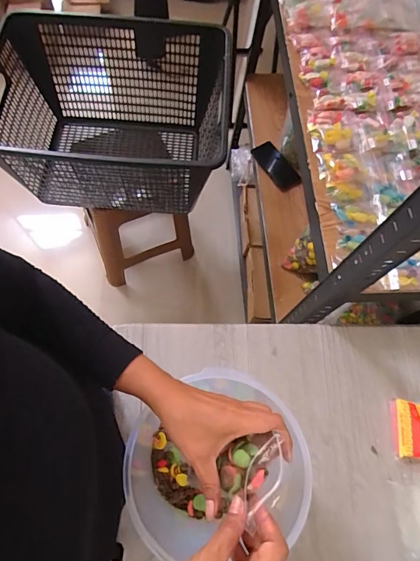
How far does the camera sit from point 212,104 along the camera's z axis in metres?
1.033

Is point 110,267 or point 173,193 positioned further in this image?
point 110,267

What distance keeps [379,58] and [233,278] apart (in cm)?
150.7

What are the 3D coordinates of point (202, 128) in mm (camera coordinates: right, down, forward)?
(-24, -448, 1097)

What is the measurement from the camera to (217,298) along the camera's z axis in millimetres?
2232

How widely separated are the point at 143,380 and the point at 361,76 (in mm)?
741

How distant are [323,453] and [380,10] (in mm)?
885

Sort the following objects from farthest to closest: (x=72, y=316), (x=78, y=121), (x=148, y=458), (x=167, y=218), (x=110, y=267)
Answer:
(x=167, y=218), (x=110, y=267), (x=78, y=121), (x=148, y=458), (x=72, y=316)

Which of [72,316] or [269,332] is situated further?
[269,332]

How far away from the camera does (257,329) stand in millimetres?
688

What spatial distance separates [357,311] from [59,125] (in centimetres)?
97.9

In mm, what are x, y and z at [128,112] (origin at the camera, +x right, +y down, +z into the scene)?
(-249, -509, 1108)

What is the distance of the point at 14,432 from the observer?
230 mm

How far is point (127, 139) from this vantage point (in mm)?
1128

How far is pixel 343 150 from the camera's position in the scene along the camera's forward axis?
0.697 meters

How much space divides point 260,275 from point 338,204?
0.593 meters

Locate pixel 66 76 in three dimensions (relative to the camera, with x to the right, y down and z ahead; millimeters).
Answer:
(-396, -562, 994)

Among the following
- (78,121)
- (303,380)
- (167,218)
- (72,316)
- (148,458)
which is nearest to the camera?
(72,316)

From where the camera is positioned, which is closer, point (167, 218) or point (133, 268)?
point (133, 268)

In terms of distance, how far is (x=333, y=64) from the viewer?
78.4 centimetres

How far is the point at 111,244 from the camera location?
1.228m

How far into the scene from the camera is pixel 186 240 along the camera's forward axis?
137.1cm

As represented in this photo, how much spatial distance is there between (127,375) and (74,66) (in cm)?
93.2
